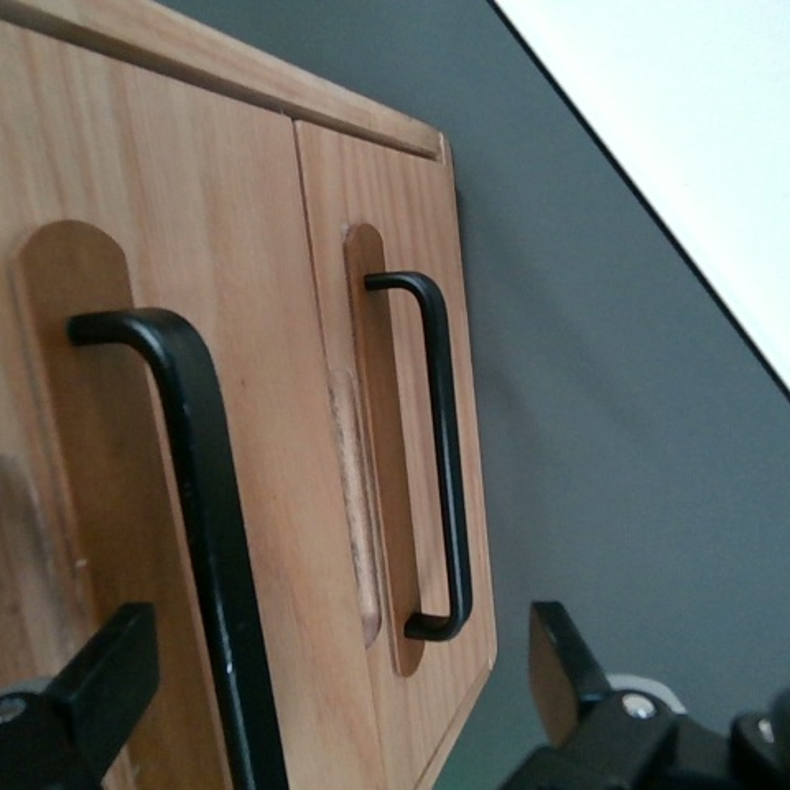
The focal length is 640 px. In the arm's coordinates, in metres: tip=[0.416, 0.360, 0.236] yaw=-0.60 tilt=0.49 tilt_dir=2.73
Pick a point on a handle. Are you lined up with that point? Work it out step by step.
Handle: pixel (422, 626)
Where the gripper would land: (562, 399)
Offset right in the image: about -0.033 m
Offset up in the image: about -0.085 m
Image right, in the arm's axes = (cos(yaw), sin(yaw)) = (cos(-0.60), sin(-0.60)) = (0.825, -0.565)
Image up, in the arm's axes = (-sin(yaw), cos(yaw)) = (0.565, 0.825)
Move = offset right * image right + offset up * image up = -0.033 * (0.825, -0.565) + (-0.085) * (0.565, 0.825) = (-0.075, -0.051) m
New position = tip + move = (0.416, 0.360) + (-0.075, -0.051) = (0.341, 0.309) m
Distance to move = sqrt((-0.075)^2 + (-0.051)^2) = 0.091 m
Lined up (within 0.02 m)? 0.091 >= 0.02, so no
